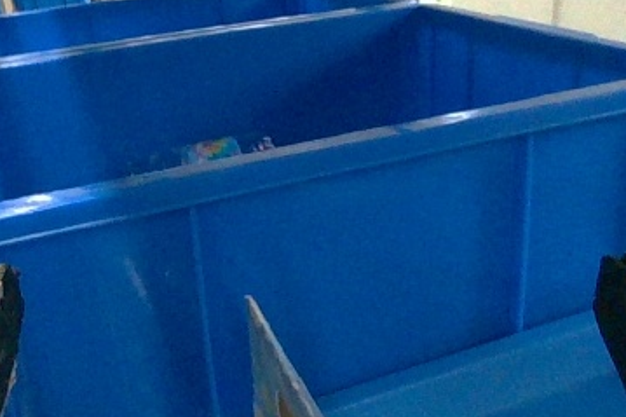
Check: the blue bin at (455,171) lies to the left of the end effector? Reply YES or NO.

NO

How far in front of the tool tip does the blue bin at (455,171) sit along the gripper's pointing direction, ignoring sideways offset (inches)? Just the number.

9.3

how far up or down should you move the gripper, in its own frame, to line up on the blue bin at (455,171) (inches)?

down by 5.6

